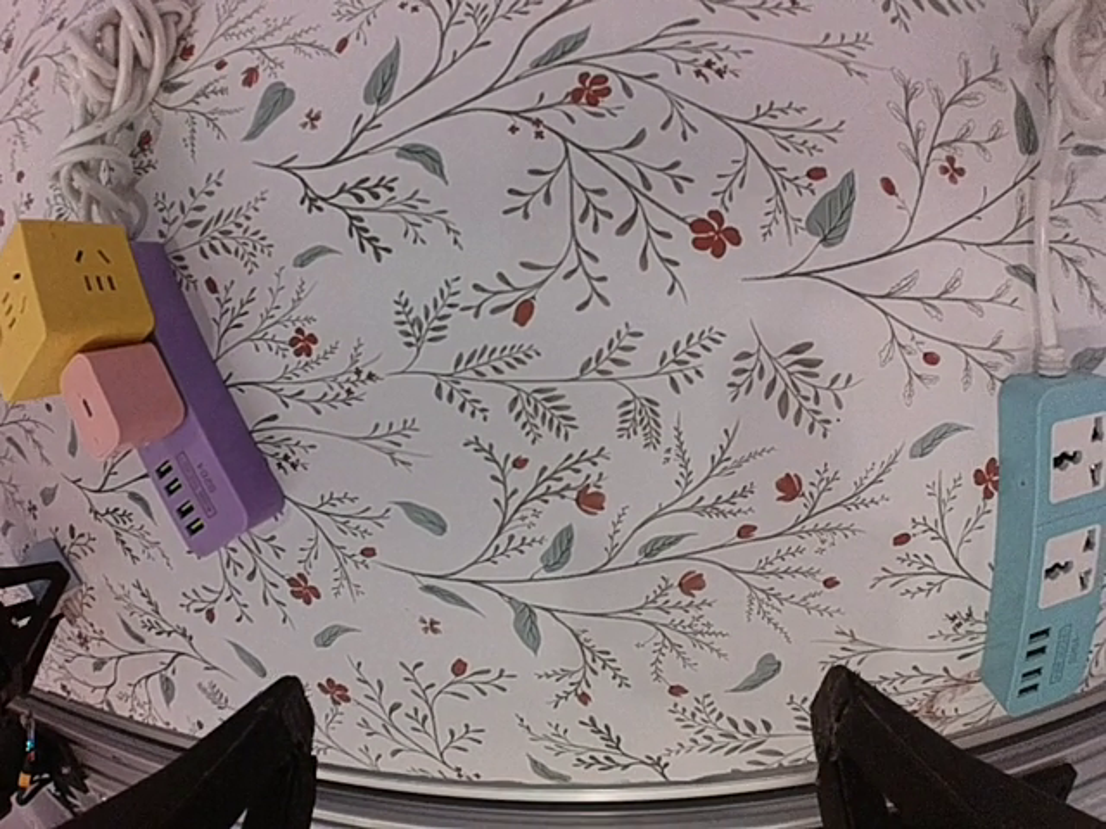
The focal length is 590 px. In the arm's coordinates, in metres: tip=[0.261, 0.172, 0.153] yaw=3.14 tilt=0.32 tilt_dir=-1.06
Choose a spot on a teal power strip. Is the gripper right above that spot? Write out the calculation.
Teal power strip: pixel (1046, 586)
Where the gripper would land: (618, 486)
Offset right in the picture ≈ 0.190 m
Offset up in the picture ≈ -0.041 m
Picture right, in the arm's axes = (cos(yaw), sin(yaw)) = (cos(3.14), sin(3.14)) = (-1.000, 0.002)
Picture up, in the arm's axes = (-sin(yaw), cos(yaw)) = (-0.002, -1.000)
Move = offset right · picture right + offset up · picture up = 0.190 · (-1.000, 0.002) + (-0.041) · (-0.002, -1.000) = (-0.190, 0.041) m
Target = tip + move = (0.261, 0.172) + (-0.190, 0.041) = (0.071, 0.213) m
Distance to move = √((-0.190)² + 0.041²) = 0.194 m
Lined up (within 0.02 m)? 0.194 ≥ 0.02, so no
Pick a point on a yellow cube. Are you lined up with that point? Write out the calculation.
Yellow cube: pixel (71, 284)
Where the gripper would land: (618, 486)
Offset right in the picture ≈ -0.208 m
Offset up in the picture ≈ 0.095 m
Picture right, in the arm's axes = (cos(yaw), sin(yaw)) = (cos(3.14), sin(3.14)) = (-1.000, 0.002)
Picture up, in the arm's axes = (-sin(yaw), cos(yaw)) = (-0.002, -1.000)
Move = offset right · picture right + offset up · picture up = -0.208 · (-1.000, 0.002) + 0.095 · (-0.002, -1.000) = (0.208, -0.095) m
Target = tip + move = (0.261, 0.172) + (0.208, -0.095) = (0.469, 0.077) m
Distance to move = √(0.208² + (-0.095)²) = 0.229 m
Lined up (within 0.02 m)? 0.229 ≥ 0.02, so no
